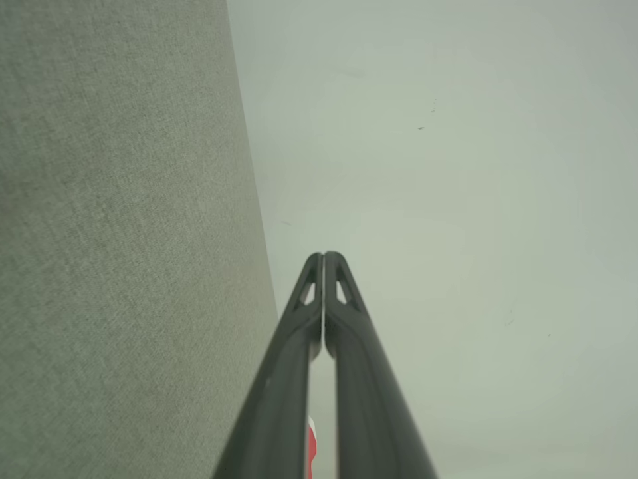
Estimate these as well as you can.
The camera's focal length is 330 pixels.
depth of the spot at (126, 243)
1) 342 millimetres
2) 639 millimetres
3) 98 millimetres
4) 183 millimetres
4

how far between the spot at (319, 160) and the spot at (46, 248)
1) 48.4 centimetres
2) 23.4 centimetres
1

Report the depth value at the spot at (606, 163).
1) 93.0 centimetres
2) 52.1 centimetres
2

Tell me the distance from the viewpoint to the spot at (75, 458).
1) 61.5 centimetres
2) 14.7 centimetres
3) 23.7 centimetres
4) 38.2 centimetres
2

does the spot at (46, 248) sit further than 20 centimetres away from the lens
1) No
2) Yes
1

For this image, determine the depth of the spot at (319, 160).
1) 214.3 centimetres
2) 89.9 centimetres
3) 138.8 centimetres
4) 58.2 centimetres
4

